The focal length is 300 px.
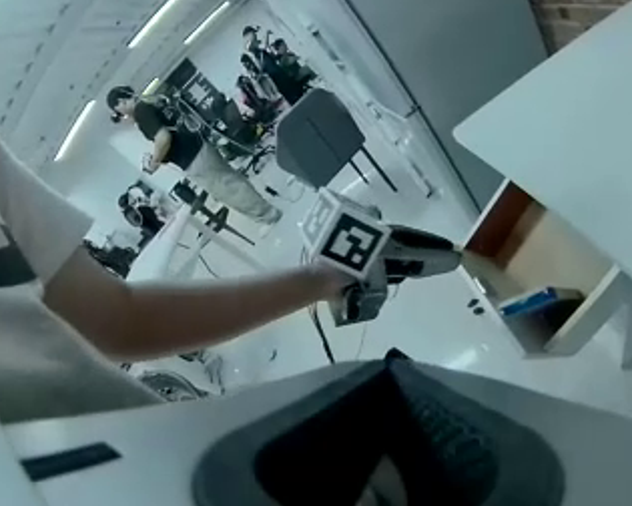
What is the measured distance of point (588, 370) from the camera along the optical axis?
64.0 centimetres

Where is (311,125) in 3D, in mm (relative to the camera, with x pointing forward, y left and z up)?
(1381, 36, 601)

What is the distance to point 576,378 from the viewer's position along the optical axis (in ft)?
2.165

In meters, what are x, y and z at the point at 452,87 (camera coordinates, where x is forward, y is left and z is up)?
(0.751, -0.386, 0.494)

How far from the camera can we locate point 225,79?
4457 millimetres

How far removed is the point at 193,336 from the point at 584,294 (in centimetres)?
61.6

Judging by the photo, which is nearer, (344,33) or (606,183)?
(606,183)

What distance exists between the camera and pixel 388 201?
1845mm

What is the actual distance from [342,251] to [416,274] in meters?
0.108

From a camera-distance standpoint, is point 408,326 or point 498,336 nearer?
point 498,336

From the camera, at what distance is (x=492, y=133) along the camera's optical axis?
1.366ft

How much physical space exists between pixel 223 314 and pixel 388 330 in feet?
3.582

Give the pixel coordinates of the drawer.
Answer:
[532, 237]

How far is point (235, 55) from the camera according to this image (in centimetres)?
424.0

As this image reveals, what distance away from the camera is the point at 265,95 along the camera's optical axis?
4.717 m

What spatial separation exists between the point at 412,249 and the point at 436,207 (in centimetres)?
127.7

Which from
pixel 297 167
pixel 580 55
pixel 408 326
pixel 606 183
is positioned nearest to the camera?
pixel 606 183

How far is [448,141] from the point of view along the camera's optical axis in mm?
857

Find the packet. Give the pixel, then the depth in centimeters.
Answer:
(536, 306), 38.3 centimeters
